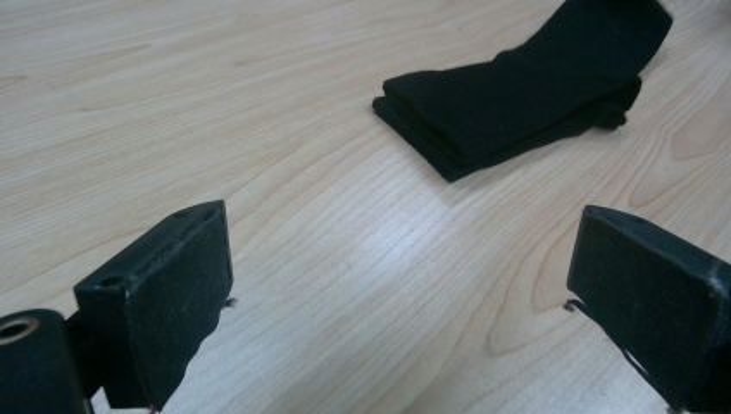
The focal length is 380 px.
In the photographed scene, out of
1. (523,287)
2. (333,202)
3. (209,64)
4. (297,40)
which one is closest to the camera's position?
(523,287)

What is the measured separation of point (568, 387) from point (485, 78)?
17.6 centimetres

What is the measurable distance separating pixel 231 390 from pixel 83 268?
0.080m

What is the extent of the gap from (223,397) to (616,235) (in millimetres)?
121

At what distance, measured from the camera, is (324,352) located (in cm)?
13.2

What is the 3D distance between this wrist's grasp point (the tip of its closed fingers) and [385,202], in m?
0.066

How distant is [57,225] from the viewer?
157 mm

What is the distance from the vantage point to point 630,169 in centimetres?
20.7

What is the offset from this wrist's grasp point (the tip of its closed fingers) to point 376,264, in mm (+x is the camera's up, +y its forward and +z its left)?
(-16, 43, 5)

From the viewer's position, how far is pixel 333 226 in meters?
0.167

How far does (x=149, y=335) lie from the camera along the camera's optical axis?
0.063 m

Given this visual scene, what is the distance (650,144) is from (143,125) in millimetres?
293

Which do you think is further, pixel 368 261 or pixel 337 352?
pixel 368 261

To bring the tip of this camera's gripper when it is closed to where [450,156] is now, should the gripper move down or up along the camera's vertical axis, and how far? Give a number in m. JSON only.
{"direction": "up", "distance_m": 0.034}

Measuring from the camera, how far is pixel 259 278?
14.8cm

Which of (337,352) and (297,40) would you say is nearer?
(337,352)

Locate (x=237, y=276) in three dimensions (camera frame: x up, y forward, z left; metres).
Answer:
(-0.027, 0.148, 0.051)

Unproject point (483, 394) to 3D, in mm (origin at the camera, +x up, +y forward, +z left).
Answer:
(-63, 126, -40)

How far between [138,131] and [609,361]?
0.785 feet

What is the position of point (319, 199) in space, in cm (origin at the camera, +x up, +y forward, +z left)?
(0.4, 17.7, 2.2)

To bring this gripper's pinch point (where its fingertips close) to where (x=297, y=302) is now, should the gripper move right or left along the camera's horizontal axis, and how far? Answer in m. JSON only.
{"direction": "left", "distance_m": 0.036}

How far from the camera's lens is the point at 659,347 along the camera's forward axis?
69mm

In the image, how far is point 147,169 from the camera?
18.1 cm

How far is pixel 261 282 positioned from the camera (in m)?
0.148

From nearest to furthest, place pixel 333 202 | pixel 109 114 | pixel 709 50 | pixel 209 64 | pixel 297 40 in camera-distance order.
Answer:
pixel 333 202
pixel 109 114
pixel 209 64
pixel 297 40
pixel 709 50

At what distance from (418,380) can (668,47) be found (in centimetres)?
35.8

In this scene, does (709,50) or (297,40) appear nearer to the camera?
(297,40)
